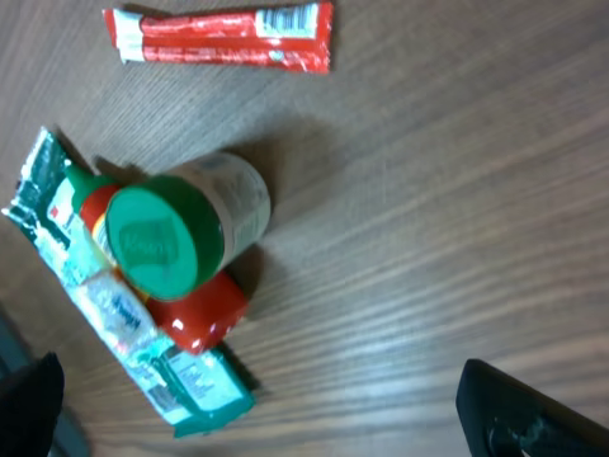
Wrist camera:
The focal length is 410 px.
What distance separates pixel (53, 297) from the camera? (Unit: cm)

Estimated at 43.9 cm.

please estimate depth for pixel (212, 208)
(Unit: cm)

Depth: 21.2 cm.

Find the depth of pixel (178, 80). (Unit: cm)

It's roughly 26.4 cm from the lens.

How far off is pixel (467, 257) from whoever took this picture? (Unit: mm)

232 mm.

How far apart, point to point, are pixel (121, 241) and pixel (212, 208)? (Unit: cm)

roughly 5.8 cm

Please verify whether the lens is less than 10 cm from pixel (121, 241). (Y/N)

N

